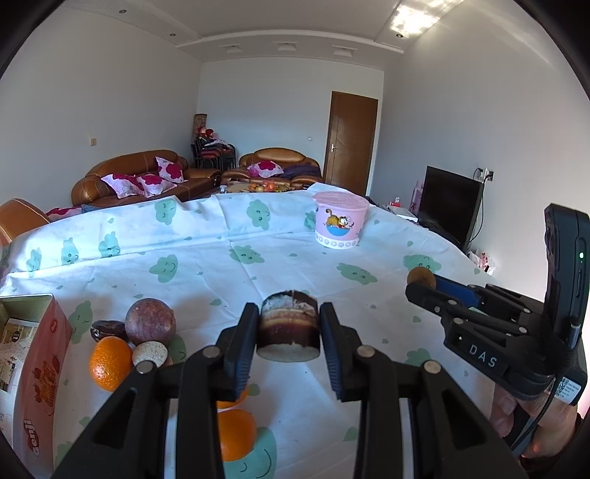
Prompt: Is the spot at (218,179) at a shallower depth than the spot at (299,228)?
Response: No

Prompt: How far into the scene is the spot at (393,151), counting from the camera?
Response: 3.01m

Prompt: Estimate, in the real 3D scene, the distance from the spot at (299,228) to the spot at (424,91).
Response: 2.82m

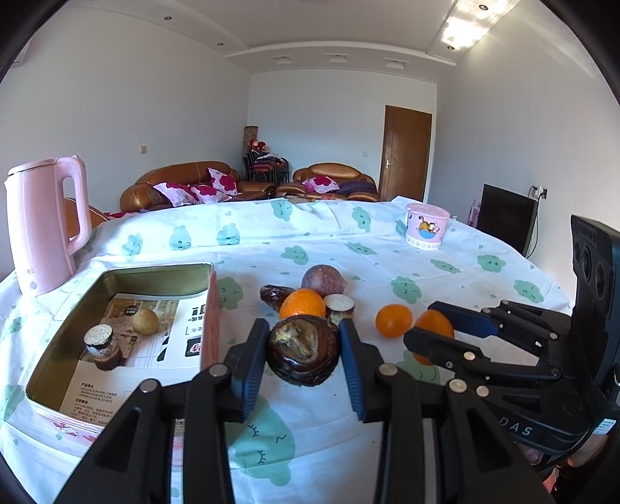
Prompt: Is the spot at (274,136) at a shallower depth than the spot at (393,252)?
Response: No

Prompt: How far into the scene is the spot at (418,200), counting from the camera?
Response: 3.95m

Prompt: Estimate, in the real 3D scene, the distance from the spot at (500,221) to the spot at (274,136).
Response: 3.98m

